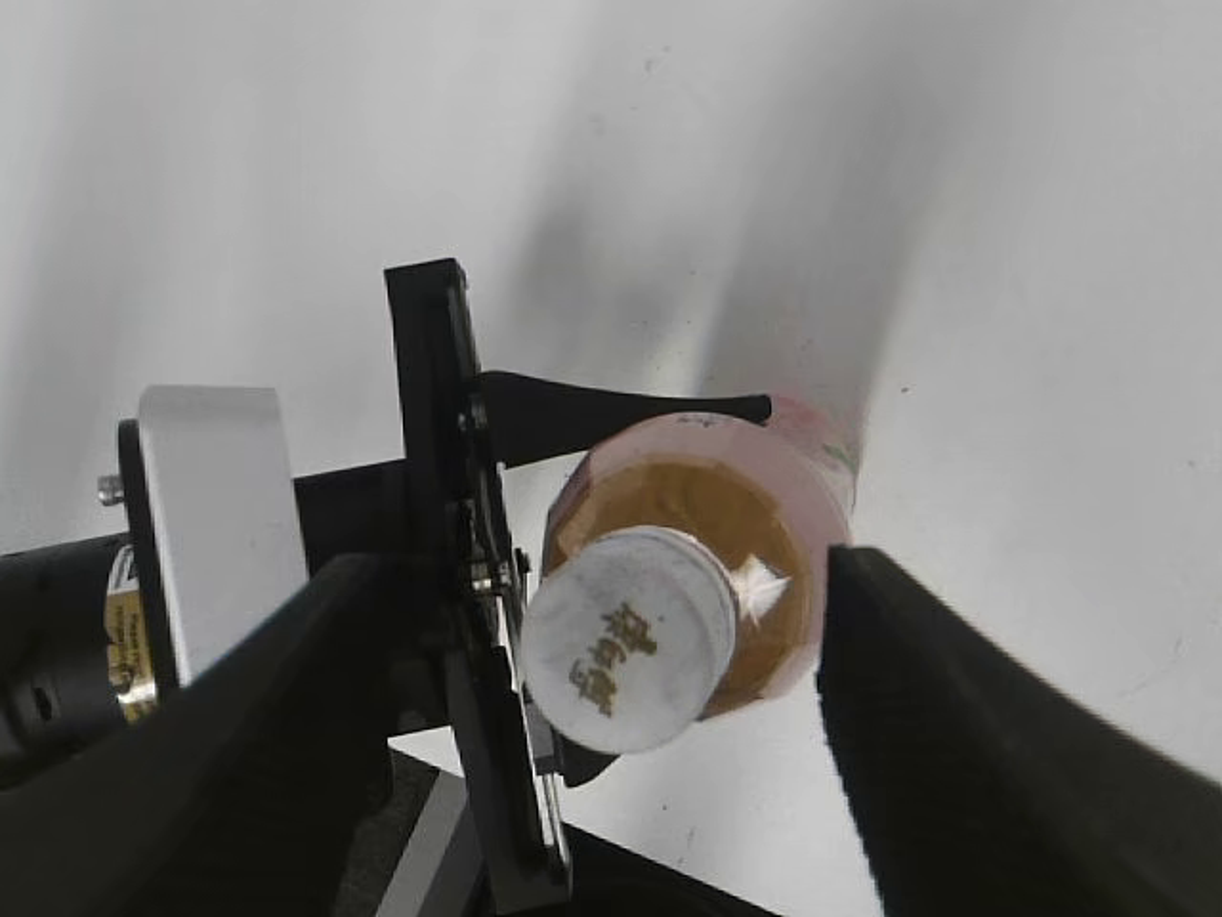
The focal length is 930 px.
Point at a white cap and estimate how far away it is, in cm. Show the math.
Pixel: (625, 648)
Edge pixels: (568, 737), (688, 537)
Size in the image = √((688 - 568)² + (737 - 537)²) = 233 px
Actual size ≈ 3.5 cm
Depth = focal length · actual size / size in the image = 930 · 3.5 / 233 = 14.0 cm
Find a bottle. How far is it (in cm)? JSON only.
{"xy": [676, 610], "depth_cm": 13.6}
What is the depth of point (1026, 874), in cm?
6.7
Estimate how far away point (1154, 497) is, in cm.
31.8
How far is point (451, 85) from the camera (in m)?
0.37
